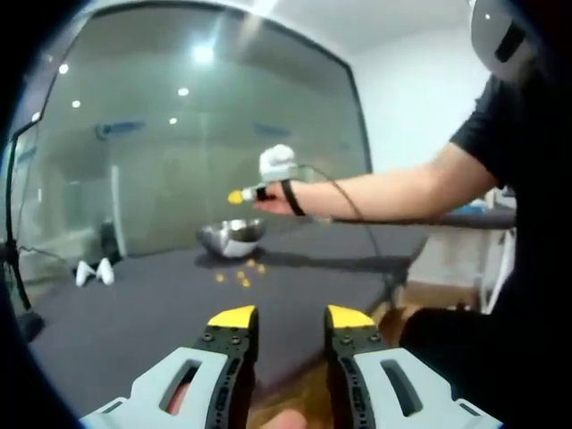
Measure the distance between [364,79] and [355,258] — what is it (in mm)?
1822

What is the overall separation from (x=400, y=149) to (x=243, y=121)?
125.7cm

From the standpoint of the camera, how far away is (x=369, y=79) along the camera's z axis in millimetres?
1338

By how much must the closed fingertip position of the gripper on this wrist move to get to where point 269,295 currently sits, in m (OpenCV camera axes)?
(-0.033, 0.073, 0.157)

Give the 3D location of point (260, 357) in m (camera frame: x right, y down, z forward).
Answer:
(-0.032, 0.140, 0.150)

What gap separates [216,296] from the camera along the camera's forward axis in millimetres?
283

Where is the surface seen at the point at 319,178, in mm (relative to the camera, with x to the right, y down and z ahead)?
(178, -254, 1203)

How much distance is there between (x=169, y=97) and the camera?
591 mm

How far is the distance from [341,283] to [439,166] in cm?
25.8

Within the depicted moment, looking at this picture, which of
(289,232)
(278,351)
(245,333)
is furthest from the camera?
(289,232)

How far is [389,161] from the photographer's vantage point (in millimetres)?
1440

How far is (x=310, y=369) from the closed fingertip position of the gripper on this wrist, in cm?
10.8

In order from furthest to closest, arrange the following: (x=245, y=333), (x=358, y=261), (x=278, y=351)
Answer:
1. (x=358, y=261)
2. (x=278, y=351)
3. (x=245, y=333)

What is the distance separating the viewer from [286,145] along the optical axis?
1034 millimetres

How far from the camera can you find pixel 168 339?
0.523 feet

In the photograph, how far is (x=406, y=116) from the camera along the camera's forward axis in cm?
120.7

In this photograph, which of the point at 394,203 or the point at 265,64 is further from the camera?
the point at 265,64

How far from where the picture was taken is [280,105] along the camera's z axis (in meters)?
0.990

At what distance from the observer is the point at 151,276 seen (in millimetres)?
359

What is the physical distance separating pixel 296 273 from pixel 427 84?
1736 mm

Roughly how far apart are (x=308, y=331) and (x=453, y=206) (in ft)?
0.977

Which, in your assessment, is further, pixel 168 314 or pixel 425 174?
pixel 425 174

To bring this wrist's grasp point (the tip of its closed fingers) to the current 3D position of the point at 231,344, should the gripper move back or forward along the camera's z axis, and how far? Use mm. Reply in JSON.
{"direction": "back", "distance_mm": 51}

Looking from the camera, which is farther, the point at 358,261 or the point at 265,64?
the point at 265,64

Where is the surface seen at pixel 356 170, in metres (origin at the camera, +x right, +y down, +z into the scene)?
(0.528, -0.389, 1.466)

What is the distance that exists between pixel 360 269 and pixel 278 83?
115.0 cm

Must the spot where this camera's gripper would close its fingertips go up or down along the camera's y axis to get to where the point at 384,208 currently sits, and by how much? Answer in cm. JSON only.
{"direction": "up", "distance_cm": 6.5}
